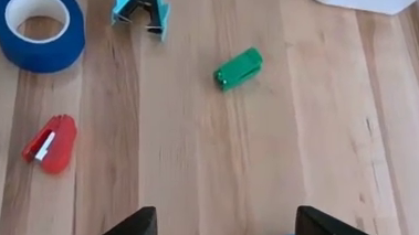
Question: Along the tool's pointing axis, how far past the tip is the teal stapler remover at x=140, y=4? Report lengths in inches.
Answer: 8.6

Question: How far are the pincers' tips from the red stapler at x=50, y=144? Report lengths in inches.
Answer: 6.6

Question: Is the green stapler at x=238, y=68 inside 10 inches of the manipulator's finger tips? Yes or no?
Answer: yes

